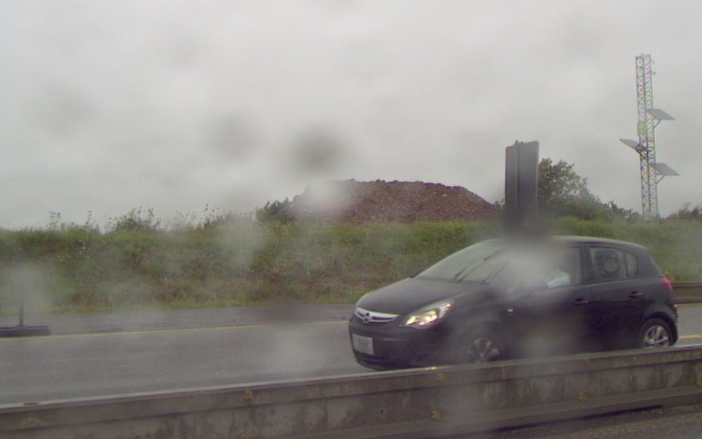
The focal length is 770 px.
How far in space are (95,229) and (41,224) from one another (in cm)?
161

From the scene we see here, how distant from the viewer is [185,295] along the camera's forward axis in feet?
57.7

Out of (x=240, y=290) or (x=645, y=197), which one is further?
(x=645, y=197)

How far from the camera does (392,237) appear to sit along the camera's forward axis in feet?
81.7

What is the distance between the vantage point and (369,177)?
4019cm

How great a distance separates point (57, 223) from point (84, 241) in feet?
9.35

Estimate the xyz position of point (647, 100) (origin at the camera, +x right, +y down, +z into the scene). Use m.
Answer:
(17.92, -6.94, 46.97)

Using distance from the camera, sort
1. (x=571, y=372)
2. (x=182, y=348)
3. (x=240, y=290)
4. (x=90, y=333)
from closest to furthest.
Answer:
1. (x=571, y=372)
2. (x=182, y=348)
3. (x=90, y=333)
4. (x=240, y=290)

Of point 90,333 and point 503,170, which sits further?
point 503,170

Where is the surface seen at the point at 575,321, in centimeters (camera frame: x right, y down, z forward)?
(232, 101, 803)

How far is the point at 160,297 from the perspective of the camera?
17.6 m

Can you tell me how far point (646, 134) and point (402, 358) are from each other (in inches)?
1669

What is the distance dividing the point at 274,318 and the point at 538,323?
568cm

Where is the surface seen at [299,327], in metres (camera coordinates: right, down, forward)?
(-0.77, 1.53, 11.44)

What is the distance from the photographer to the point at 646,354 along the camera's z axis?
678 centimetres

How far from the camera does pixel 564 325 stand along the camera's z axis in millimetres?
7991

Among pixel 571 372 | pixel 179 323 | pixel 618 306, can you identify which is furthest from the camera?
pixel 179 323

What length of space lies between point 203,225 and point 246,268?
380 centimetres

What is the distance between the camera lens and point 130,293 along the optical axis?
1888 centimetres

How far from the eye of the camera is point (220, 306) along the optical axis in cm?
1468

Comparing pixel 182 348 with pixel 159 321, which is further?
pixel 159 321

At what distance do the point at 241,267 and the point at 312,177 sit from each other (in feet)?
59.4

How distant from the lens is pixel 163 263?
68.0 feet
